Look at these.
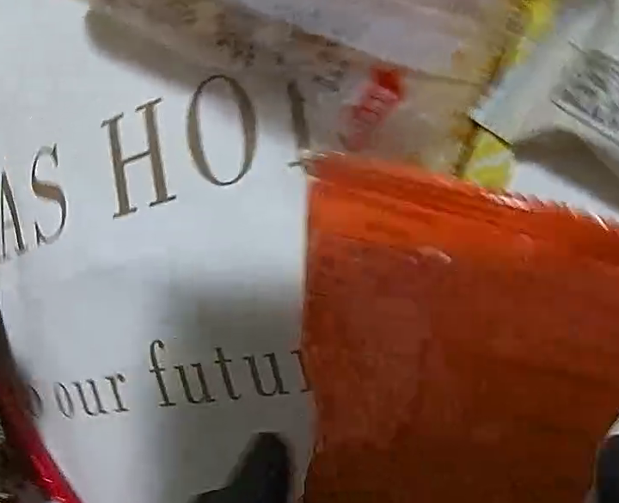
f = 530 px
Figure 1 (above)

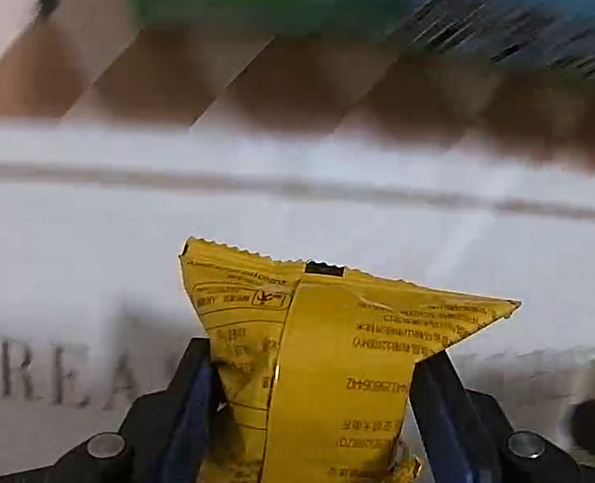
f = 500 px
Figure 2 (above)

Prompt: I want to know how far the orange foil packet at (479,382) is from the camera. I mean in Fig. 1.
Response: about 75 millimeters

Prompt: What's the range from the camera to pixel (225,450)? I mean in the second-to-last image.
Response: about 115 millimeters

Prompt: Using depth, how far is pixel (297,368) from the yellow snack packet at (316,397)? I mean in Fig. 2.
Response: about 7 millimeters

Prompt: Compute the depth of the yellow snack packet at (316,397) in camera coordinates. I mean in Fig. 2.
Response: about 95 millimeters

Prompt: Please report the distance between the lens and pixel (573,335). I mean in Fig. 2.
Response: about 215 millimeters

